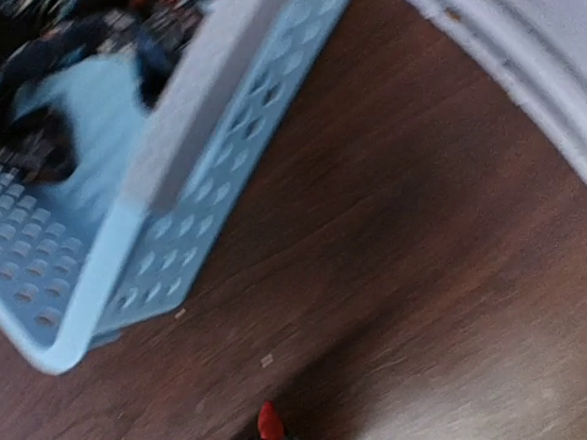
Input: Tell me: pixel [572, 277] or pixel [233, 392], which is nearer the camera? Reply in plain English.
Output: Pixel [572, 277] is in front.
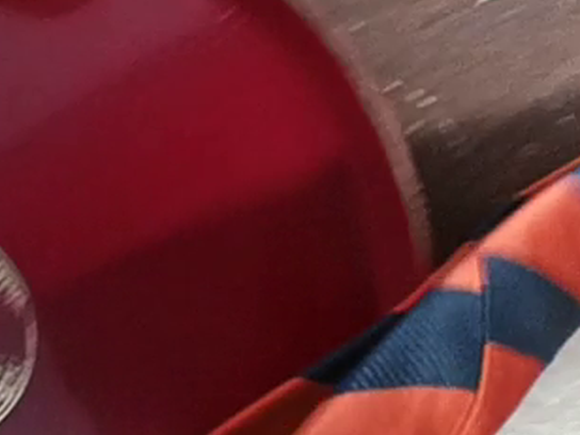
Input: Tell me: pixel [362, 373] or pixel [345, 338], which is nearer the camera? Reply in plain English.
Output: Pixel [362, 373] is in front.
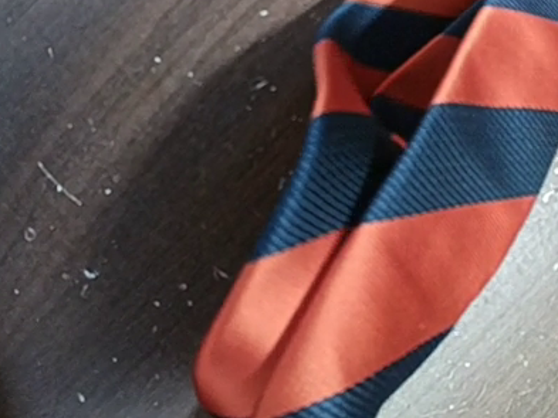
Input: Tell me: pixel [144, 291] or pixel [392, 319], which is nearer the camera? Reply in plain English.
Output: Pixel [392, 319] is in front.
